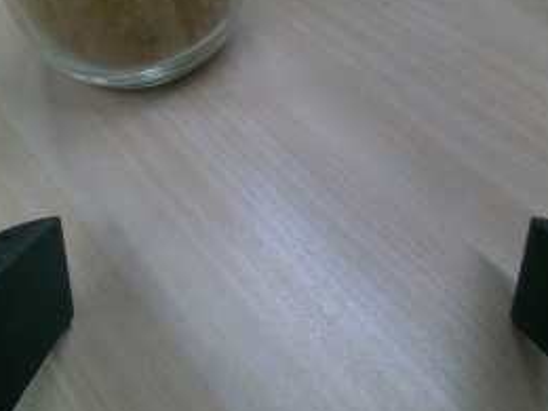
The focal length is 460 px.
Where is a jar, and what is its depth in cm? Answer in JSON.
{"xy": [121, 15], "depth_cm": 14.5}
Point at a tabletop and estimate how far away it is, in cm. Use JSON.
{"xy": [353, 226], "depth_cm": 14.6}
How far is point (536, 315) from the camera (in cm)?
9.3
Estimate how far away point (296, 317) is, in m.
0.133
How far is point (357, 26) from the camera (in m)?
0.188
